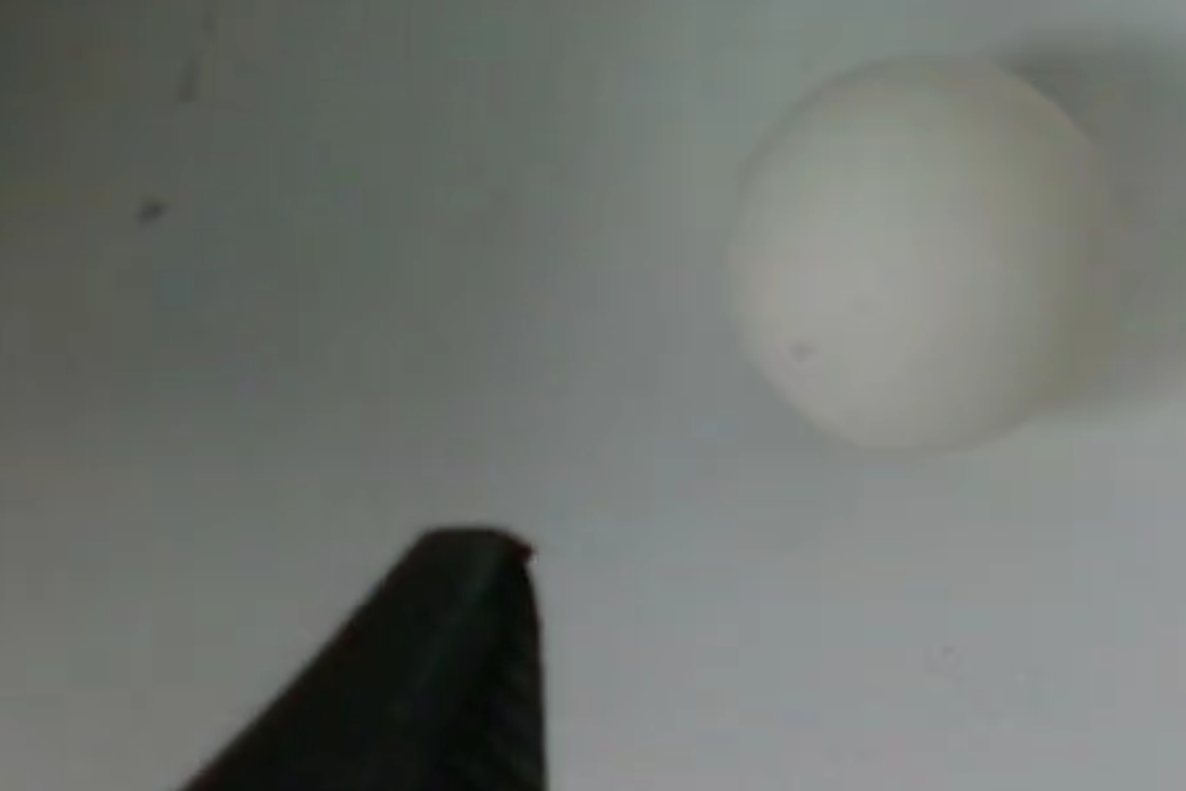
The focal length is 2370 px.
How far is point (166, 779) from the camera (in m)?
0.247
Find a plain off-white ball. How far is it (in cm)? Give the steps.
Pixel: (925, 179)
Endpoints: (918, 58), (918, 449)
Apparent size = 449 - 58 = 391 px
Real size ≈ 3.7 cm
Distance = focal length · real size / apparent size = 2370 · 3.7 / 391 = 22.4 cm
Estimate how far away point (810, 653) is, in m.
0.249
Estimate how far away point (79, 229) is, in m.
0.256
